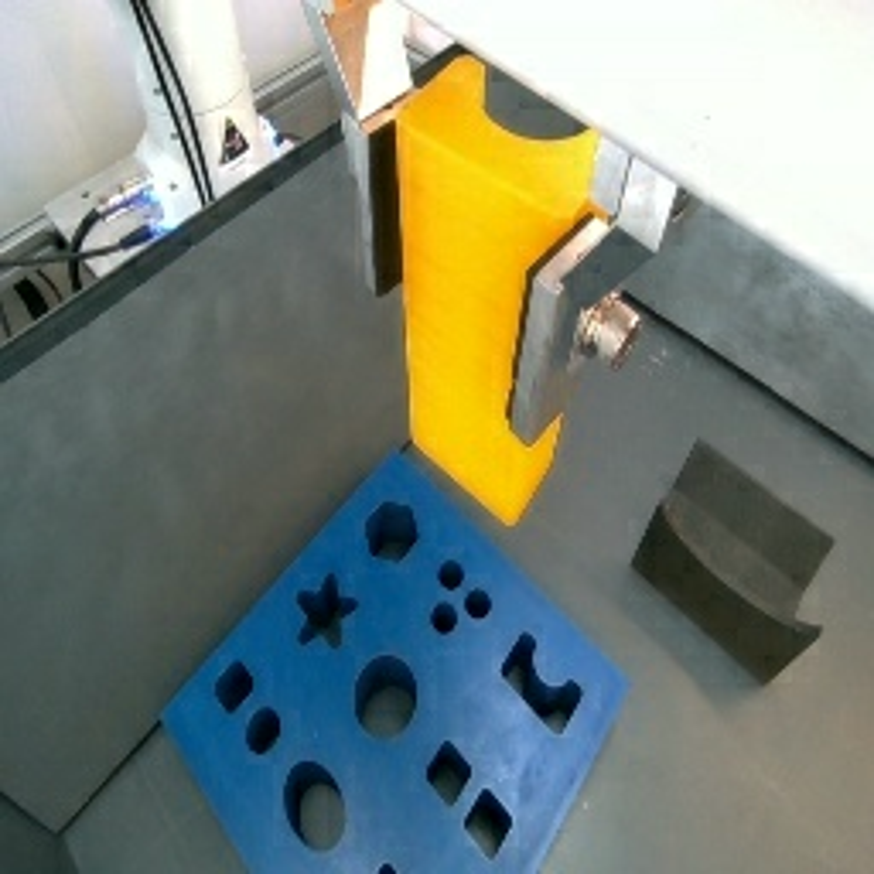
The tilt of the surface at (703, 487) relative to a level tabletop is 51 degrees.
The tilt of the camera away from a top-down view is 38 degrees.
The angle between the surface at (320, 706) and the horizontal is 0 degrees.
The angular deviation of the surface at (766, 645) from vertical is 1 degree.
